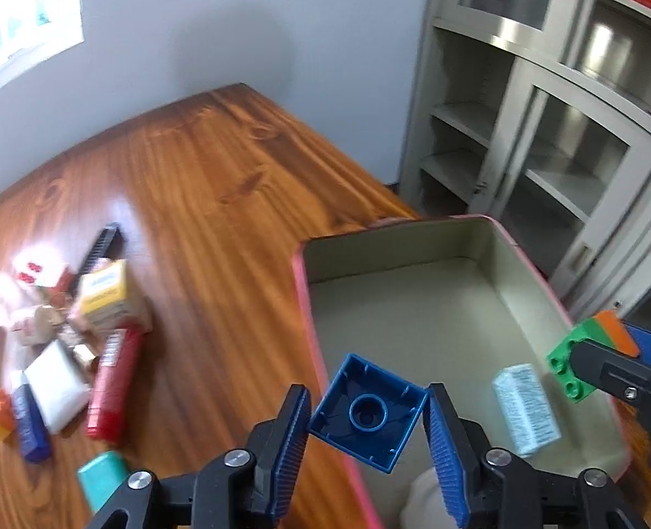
range to the teal block @ [103, 476] = 16.3 cm
distance between the pink tin box @ [309, 319] and the blue toy brick @ [368, 413] = 9.6 cm
distance from camera to point [514, 448] = 18.9 cm
3D distance between the black comb @ [100, 248] and the wooden table @ [194, 171] = 16.8 cm
shallower of the white round lid @ [438, 523] and the pale blue packet @ [526, 410] = the white round lid
depth offset the red tube @ [114, 385] relative to the blue toy brick @ [368, 413] = 8.9 cm
farthest of the black comb @ [100, 248] and the yellow carton @ [106, 295] = the black comb
